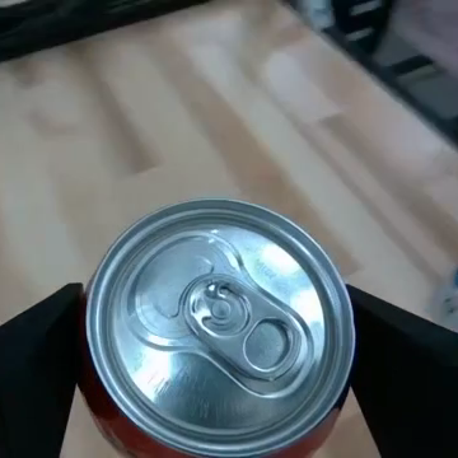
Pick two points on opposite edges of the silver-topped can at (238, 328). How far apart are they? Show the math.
Real size ≈ 5.5 cm
Endpoints: (85, 328), (353, 328)
Size in pixels = 353 − 85 = 268 px
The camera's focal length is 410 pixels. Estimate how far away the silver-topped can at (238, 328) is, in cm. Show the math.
Depth = focal length × real size / size in pixels = 410 × 5.5 / 268 = 8.4 cm
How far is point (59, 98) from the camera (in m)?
0.388
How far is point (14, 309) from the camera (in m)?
0.268
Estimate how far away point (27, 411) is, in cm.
7.0
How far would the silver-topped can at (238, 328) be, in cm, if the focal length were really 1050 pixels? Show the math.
Depth = focal length × real size / size in pixels = 1050 × 5.5 / 268 = 21.5 cm
